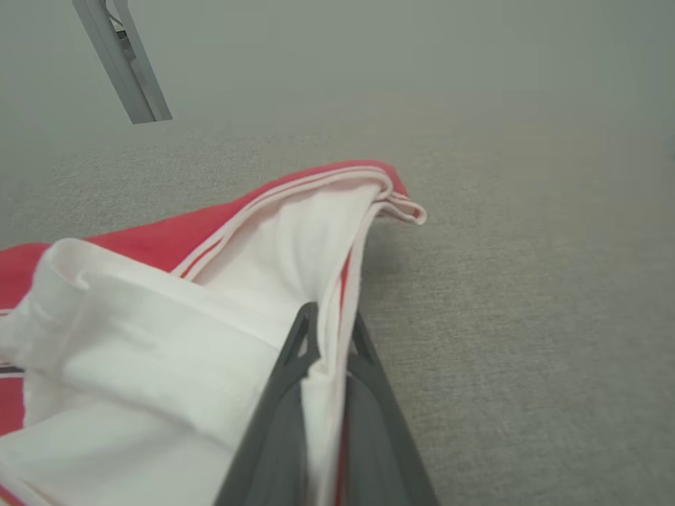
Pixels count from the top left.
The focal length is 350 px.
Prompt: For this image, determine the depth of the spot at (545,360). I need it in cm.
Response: roughly 12.5 centimeters

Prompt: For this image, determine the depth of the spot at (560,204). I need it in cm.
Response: roughly 19.1 centimeters

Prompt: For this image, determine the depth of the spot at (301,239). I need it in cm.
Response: roughly 12.0 centimeters

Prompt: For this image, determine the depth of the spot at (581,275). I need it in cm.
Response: roughly 15.5 centimeters

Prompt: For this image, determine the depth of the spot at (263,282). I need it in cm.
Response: roughly 12.5 centimeters

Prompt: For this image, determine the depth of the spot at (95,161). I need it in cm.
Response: roughly 26.0 centimeters

